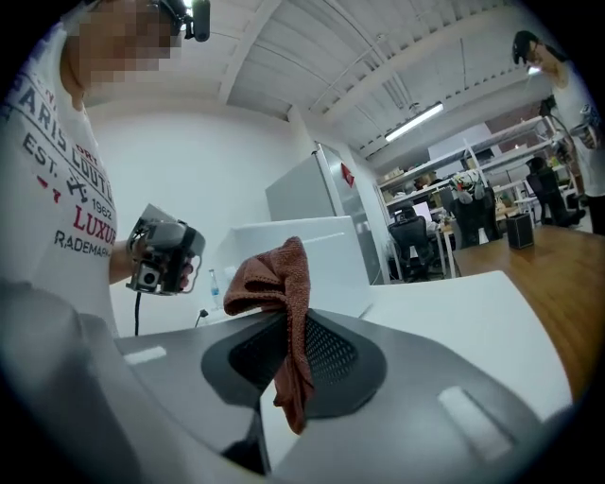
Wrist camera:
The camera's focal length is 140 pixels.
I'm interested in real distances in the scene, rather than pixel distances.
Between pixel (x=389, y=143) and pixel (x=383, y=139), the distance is 0.28 meters.
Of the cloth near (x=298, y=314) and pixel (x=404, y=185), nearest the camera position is the cloth near (x=298, y=314).
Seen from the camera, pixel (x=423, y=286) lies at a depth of 0.35 meters.
